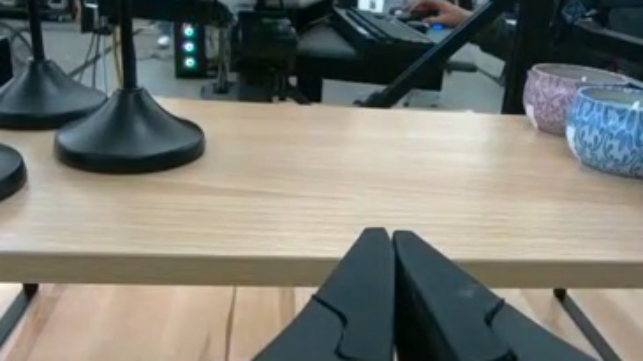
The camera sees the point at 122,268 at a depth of 9.3 inches.
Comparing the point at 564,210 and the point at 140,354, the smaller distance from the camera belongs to the point at 564,210.
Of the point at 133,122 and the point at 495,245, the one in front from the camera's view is the point at 495,245.
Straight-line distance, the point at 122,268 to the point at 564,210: 9.2 inches.
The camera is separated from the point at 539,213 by 12.3 inches.
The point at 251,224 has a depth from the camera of 10.7 inches.
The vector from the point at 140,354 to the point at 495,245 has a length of 9.9 inches.
